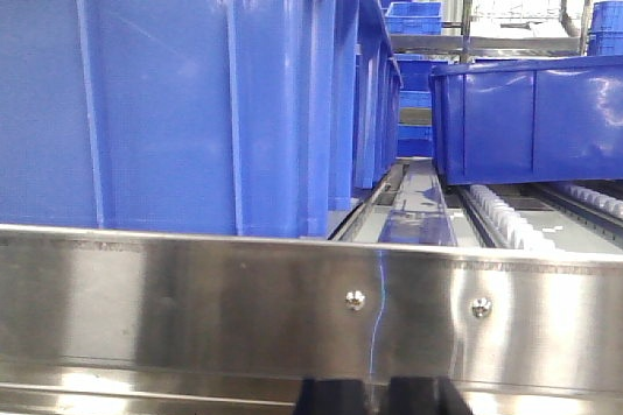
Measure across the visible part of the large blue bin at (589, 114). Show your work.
Real size ≈ 16.9 cm
Opposite edges: (588, 58), (592, 179)
Apparent size = √((592 − 588)² + (179 − 58)²) = 121 px
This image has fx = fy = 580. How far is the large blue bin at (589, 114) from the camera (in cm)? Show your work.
Depth = focal length × real size / apparent size = 580 × 16.9 / 121 = 81.0 cm
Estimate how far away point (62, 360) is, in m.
0.28
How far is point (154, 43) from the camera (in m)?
0.26
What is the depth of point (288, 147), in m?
0.28
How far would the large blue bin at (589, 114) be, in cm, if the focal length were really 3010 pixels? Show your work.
Depth = focal length × real size / apparent size = 3010 × 16.9 / 121 = 420.4 cm
